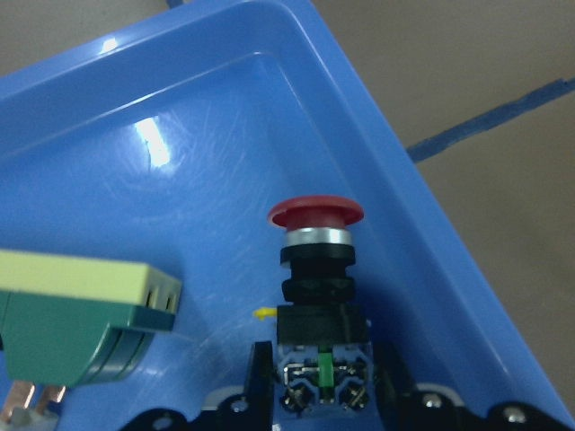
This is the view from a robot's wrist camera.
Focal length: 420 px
Could you estimate how far the point at x=496, y=206 is from the camera? Roughly is fine. Use a full sentence. Answer: The point at x=496, y=206 has a depth from the camera of 21 centimeters.
Locate the small red mushroom-head button and estimate the distance from the camera (cm). If something is missing from the image, reply can't see it. Answer: x=316, y=260, 15 centimeters
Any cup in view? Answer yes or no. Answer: no
How far is the point at x=397, y=250 from me, looking through this camera? Roughly is fine. Use a full sentence. Answer: Seen from the camera, the point at x=397, y=250 lies at a depth of 19 centimeters.
